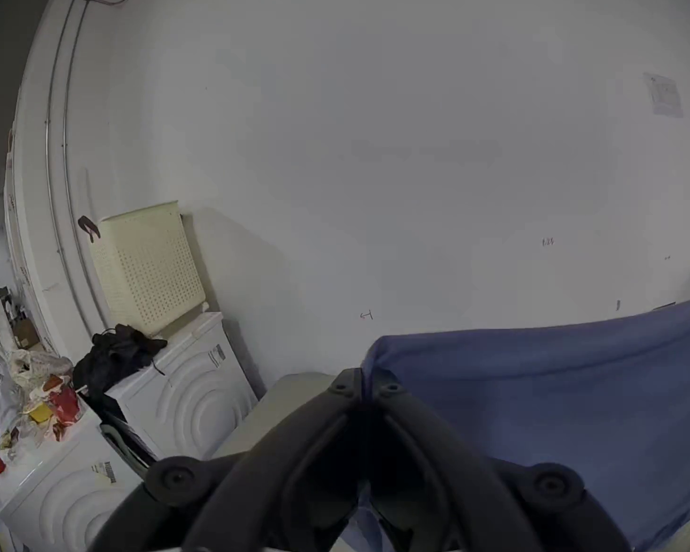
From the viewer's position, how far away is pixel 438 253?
793 mm

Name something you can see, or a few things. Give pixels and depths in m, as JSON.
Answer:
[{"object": "white machine", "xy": [188, 383], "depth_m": 0.818}, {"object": "perforated cream laundry basket", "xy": [145, 266], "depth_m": 0.803}]

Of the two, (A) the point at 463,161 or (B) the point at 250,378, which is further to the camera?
(B) the point at 250,378

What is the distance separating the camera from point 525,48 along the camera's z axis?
469 millimetres

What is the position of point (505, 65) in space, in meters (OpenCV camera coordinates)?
(0.459, -0.614, 0.518)

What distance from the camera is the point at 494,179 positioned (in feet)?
2.172

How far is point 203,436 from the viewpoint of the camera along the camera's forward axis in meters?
0.813

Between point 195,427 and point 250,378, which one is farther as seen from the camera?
point 250,378

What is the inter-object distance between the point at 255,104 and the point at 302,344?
952 millimetres

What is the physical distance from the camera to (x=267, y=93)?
76.5cm

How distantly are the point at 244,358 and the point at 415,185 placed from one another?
3.682ft

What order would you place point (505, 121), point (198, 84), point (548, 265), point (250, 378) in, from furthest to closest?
point (250, 378)
point (198, 84)
point (548, 265)
point (505, 121)

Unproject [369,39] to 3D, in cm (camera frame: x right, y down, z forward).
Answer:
(5.9, -72.7, 60.7)

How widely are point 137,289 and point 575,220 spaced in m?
1.466

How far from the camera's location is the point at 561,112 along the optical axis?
0.511 metres

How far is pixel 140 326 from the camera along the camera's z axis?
2.460 feet

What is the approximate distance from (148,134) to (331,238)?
1.116 meters

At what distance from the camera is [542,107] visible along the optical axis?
530 millimetres
